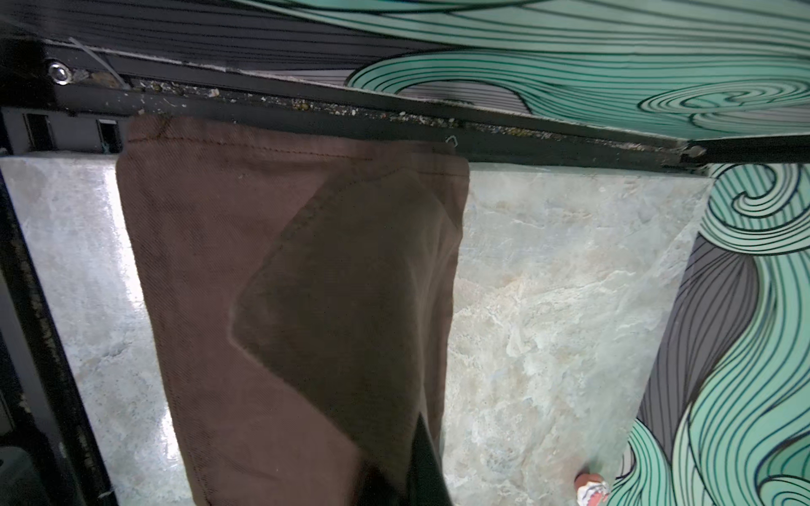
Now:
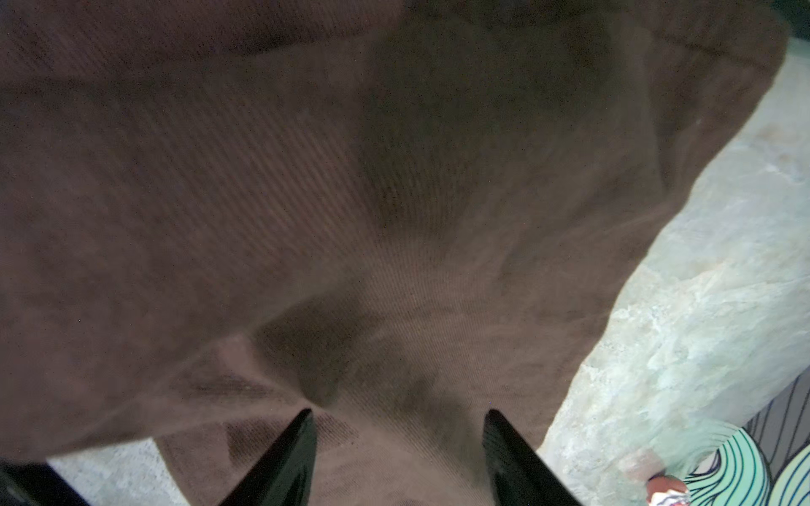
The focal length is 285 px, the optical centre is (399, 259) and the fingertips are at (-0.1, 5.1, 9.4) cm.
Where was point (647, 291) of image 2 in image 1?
[476, 296]
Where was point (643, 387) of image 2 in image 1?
[514, 373]
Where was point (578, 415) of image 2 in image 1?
[469, 398]
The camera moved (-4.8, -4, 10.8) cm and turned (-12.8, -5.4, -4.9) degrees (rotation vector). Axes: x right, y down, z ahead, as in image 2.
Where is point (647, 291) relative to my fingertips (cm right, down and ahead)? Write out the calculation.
Match in image 1: (476, 296)
Lens distortion: small
Corrected for the turn = (476, 296) rotated by (12.8, 5.4, 4.9) degrees = (504, 240)
Disparity in x = 504 - 647 = -143 px
Pixels from centre = 504 - 399 = 105 px
Depth = (focal length * move right - pixels from centre * move ahead) / disparity = (285 * (-4.8) - 105 * 10.8) / (-143) = (-1368 - 1134) / (-143) = -2502 / (-143) = 17.5 cm
Right of the camera: about 15.4 cm
Down from the camera: about 1.8 cm
From the fingertips = (right, down, depth) - fingertips = (15.4, 1.8, 17.5) - (-0.1, 5.1, 9.4) = (15.5, -3.3, 8.1) cm
Between the fingers? no
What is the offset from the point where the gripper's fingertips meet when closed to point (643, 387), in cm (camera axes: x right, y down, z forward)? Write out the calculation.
Match in image 1: (514, 373)
Lens distortion: small
Corrected for the turn = (514, 373) rotated by (12.8, 5.4, 4.9) degrees = (530, 317)
Disparity in x = 530 - 643 = -113 px
Pixels from centre = 530 - 399 = 131 px
Depth = (focal length * move right - pixels from centre * move ahead) / disparity = (285 * (-4.8) - 131 * 10.8) / (-113) = (-1368 - 1414.8) / (-113) = -2782.8 / (-113) = 24.6 cm
Right of the camera: about 21.2 cm
Down from the camera: about 10.4 cm
From the fingertips = (right, down, depth) - fingertips = (21.2, 10.4, 24.6) - (-0.1, 5.1, 9.4) = (21.3, 5.3, 15.2) cm
Between the fingers? no
